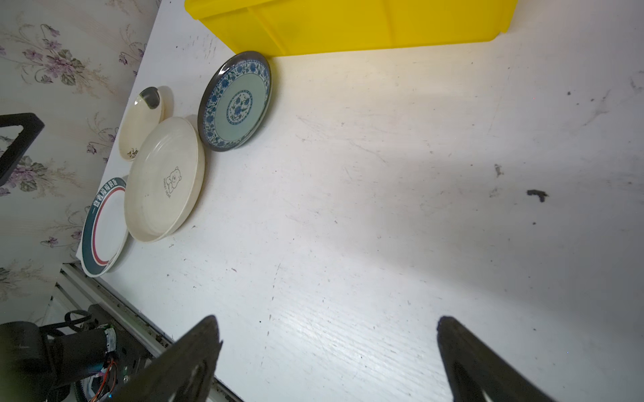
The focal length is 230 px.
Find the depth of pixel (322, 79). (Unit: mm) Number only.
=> 287
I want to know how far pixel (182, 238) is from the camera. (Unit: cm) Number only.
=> 35.2
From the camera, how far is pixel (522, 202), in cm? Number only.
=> 17.4
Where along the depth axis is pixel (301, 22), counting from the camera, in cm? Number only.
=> 25.3
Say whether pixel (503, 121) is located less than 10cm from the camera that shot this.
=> No.
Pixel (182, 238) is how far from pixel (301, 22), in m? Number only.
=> 0.328
